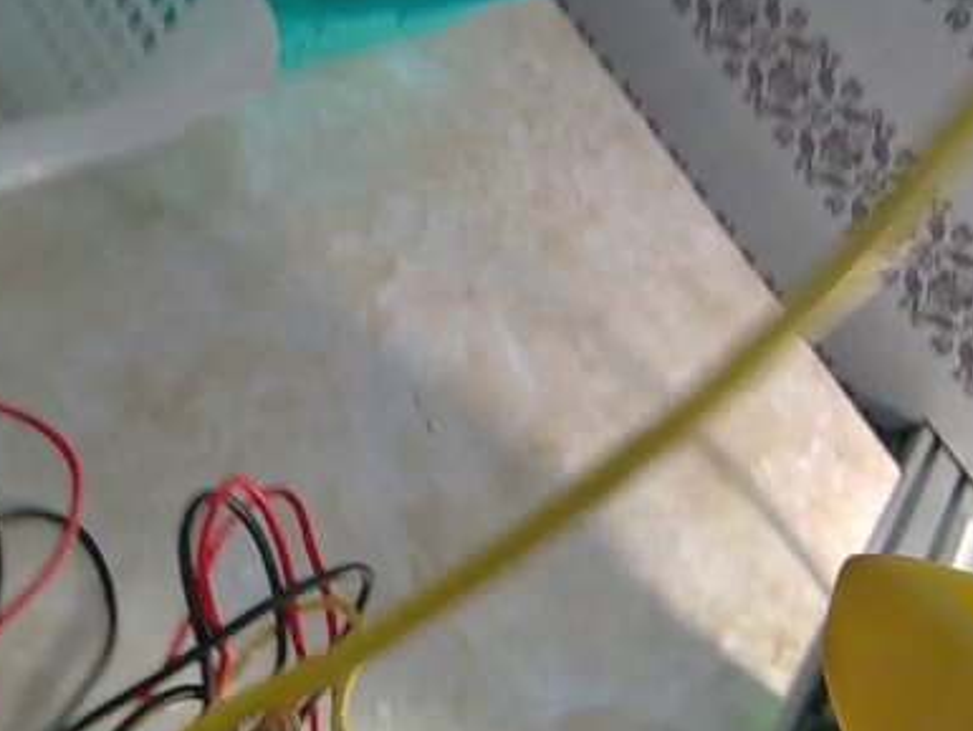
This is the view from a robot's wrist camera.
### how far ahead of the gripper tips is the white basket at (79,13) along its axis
0.32 meters

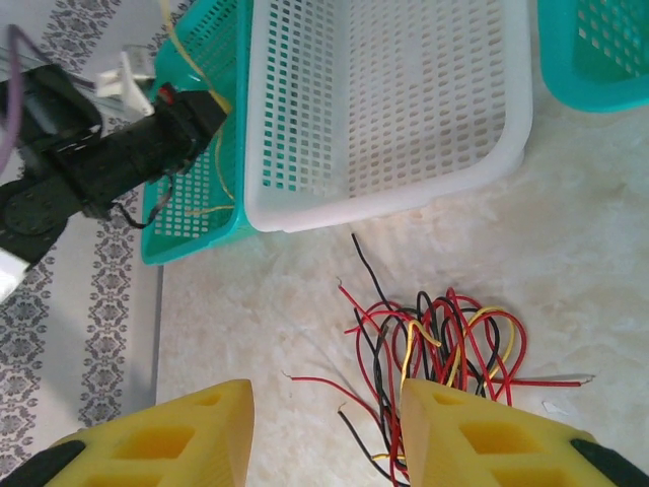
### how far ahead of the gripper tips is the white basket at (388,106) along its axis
0.36 meters

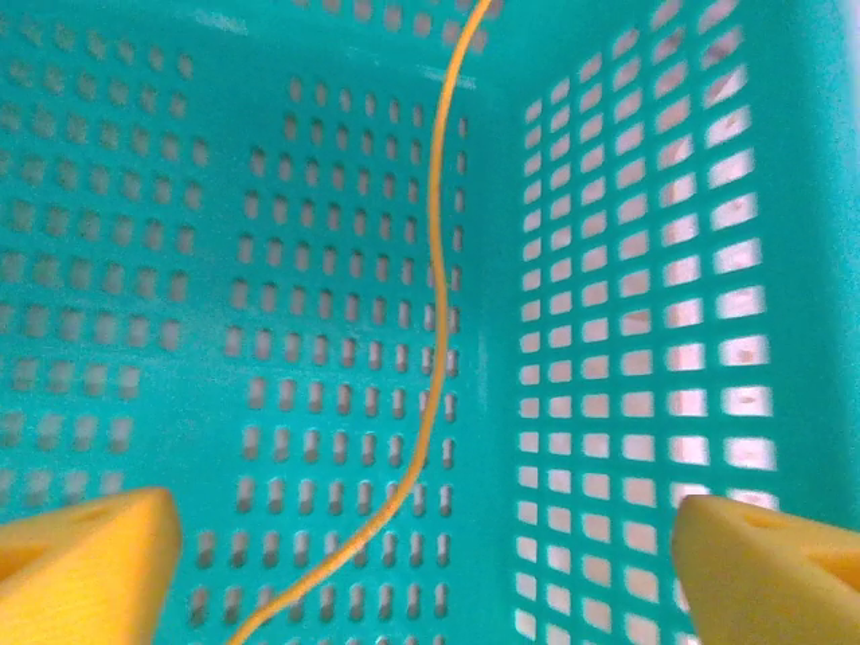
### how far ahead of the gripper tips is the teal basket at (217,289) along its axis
0.08 meters

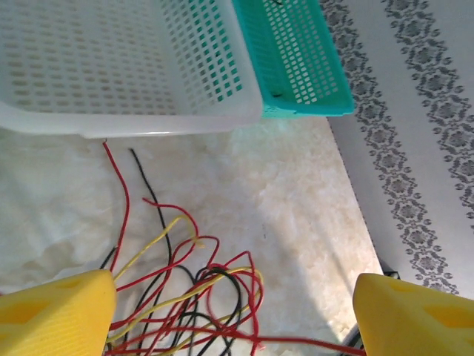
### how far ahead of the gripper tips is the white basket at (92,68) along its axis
0.27 meters

